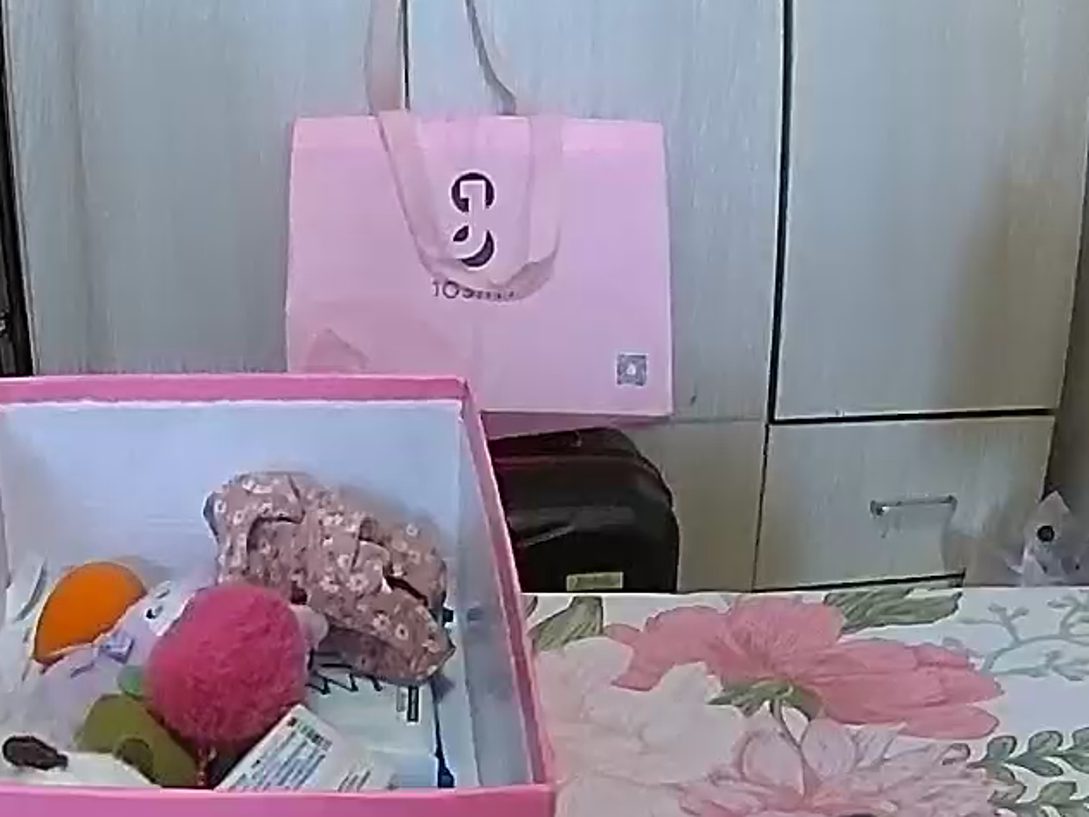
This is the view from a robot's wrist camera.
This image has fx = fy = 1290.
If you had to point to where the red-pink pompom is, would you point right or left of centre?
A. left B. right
A. left
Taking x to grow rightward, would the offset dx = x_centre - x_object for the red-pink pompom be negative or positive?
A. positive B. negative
A. positive
